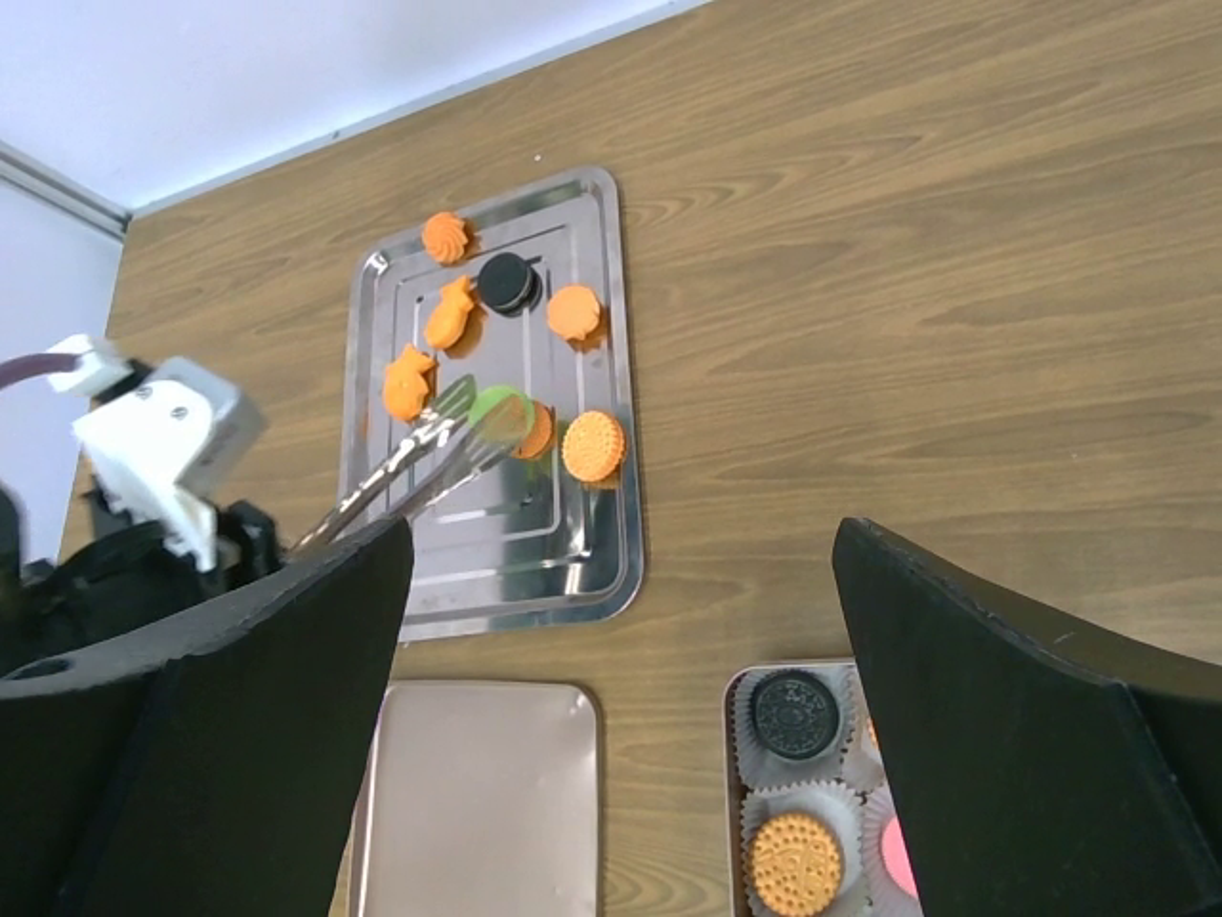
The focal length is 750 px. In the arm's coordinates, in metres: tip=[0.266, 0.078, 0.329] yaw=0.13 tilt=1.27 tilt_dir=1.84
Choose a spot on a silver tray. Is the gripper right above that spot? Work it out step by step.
Silver tray: pixel (524, 549)
Spot straight below the gripper: (854, 668)
Error right in the image ~ -0.216 m
Error up in the image ~ 0.090 m
Image right, in the arm's axes = (cos(yaw), sin(yaw)) = (cos(0.13), sin(0.13)) = (0.992, 0.130)
Image up, in the arm's axes = (-sin(yaw), cos(yaw)) = (-0.130, 0.992)
Move = error right * image right + error up * image up = -0.216 * (0.992, 0.130) + 0.090 * (-0.130, 0.992) = (-0.226, 0.061) m
Target = tip + move = (0.266, 0.078) + (-0.226, 0.061) = (0.040, 0.139) m
Distance to move = sqrt((-0.226)**2 + 0.061**2) = 0.234 m
Lined up (within 0.02 m)? 0.234 >= 0.02, so no
